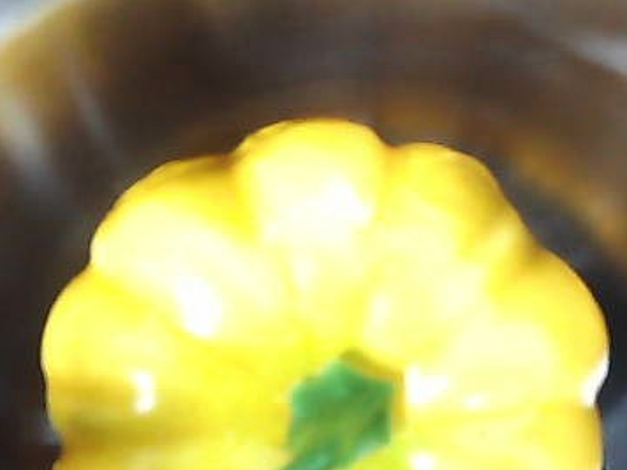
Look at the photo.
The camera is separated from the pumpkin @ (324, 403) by 0.089 m.
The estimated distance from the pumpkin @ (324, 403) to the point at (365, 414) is 0.005 m.
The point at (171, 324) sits 0.091 m from the camera.
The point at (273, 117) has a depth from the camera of 0.116 m.
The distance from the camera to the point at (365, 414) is 0.090 m.
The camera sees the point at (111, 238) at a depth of 0.094 m.
